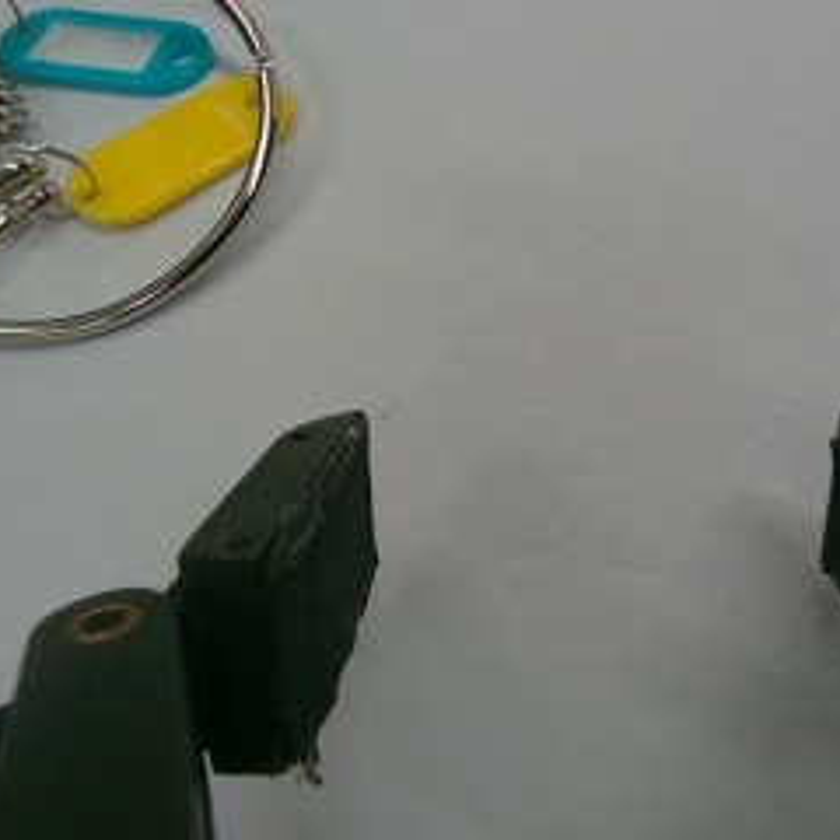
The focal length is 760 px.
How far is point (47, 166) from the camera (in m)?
0.150
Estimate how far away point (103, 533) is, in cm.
11.8
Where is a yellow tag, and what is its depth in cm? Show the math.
Location: (162, 162)
Edges: (74, 209), (253, 113)
Size in the image = √((253 − 74)² + (209 − 113)²) = 203 px
Actual size ≈ 3.9 cm
Depth = focal length × actual size / size in the image = 760 × 3.9 / 203 = 14.6 cm
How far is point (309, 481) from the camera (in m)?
0.075
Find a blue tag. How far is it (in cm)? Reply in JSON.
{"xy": [183, 57], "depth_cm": 16.8}
